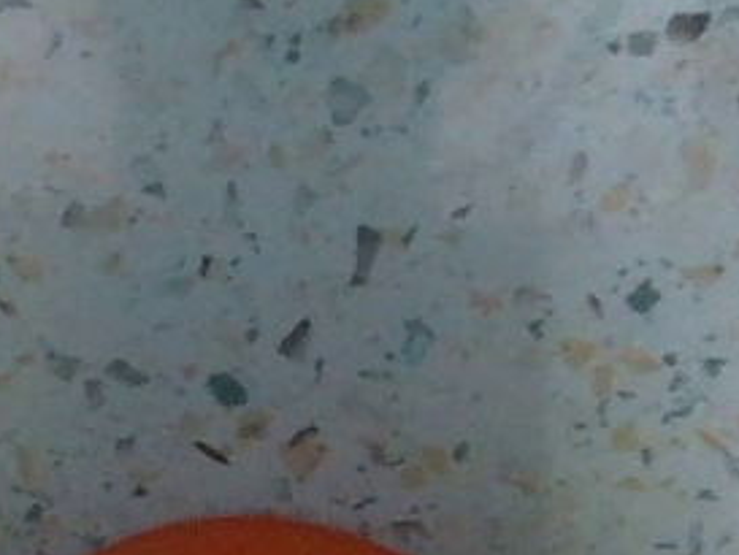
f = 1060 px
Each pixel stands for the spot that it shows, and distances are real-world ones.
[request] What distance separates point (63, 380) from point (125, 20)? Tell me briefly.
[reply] The distance of point (63, 380) from point (125, 20) is about 2.9 centimetres.
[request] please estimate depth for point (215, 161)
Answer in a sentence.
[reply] From the viewpoint of this photo, point (215, 161) is 7.8 centimetres away.
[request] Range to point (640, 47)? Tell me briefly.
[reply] The picture puts point (640, 47) at a depth of 7.9 centimetres.
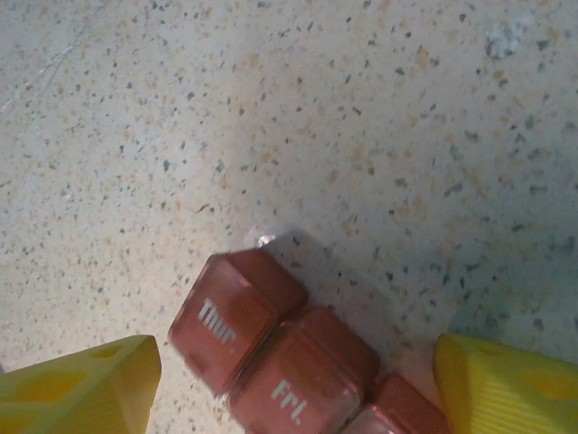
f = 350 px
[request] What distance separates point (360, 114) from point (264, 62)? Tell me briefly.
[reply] The distance of point (360, 114) from point (264, 62) is about 3.8 centimetres.
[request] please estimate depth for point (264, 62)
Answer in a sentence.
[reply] From the viewpoint of this photo, point (264, 62) is 11.5 centimetres away.
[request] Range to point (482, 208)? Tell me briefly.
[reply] The picture puts point (482, 208) at a depth of 8.9 centimetres.
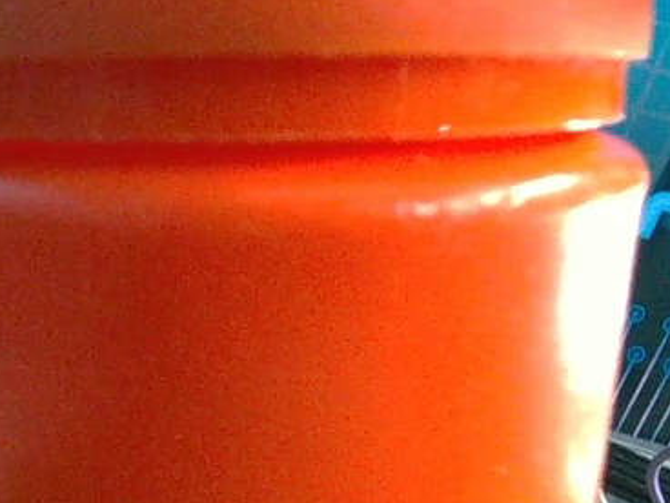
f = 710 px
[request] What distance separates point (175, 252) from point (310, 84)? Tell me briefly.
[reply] The distance of point (175, 252) from point (310, 84) is about 1.3 centimetres.
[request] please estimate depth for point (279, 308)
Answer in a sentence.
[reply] From the viewpoint of this photo, point (279, 308) is 4.3 centimetres away.
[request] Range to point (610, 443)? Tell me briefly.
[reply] The picture puts point (610, 443) at a depth of 66.3 centimetres.
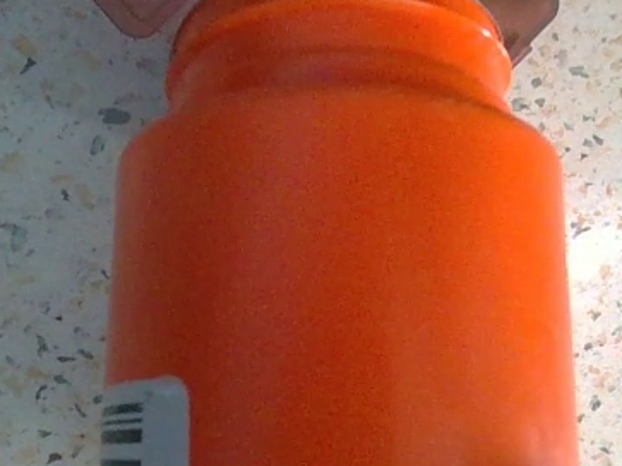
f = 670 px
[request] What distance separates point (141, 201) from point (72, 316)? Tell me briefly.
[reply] The distance of point (141, 201) from point (72, 316) is about 6.1 centimetres.
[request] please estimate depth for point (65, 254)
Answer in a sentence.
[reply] From the viewpoint of this photo, point (65, 254) is 12.0 centimetres away.
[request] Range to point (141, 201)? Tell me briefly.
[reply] The picture puts point (141, 201) at a depth of 6.9 centimetres.
